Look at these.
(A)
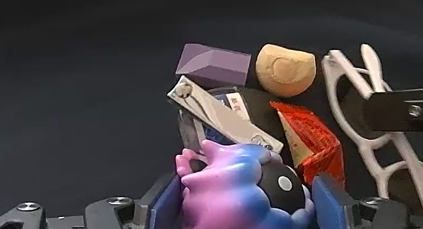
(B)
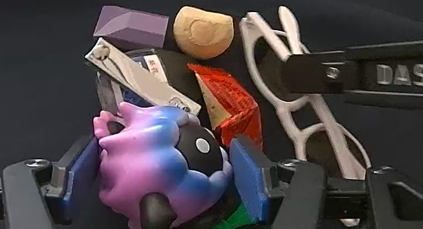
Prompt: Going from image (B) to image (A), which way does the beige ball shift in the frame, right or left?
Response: Right.

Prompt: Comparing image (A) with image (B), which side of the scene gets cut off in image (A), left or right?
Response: Right.

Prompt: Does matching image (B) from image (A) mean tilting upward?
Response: No.

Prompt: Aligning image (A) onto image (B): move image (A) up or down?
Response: Up.

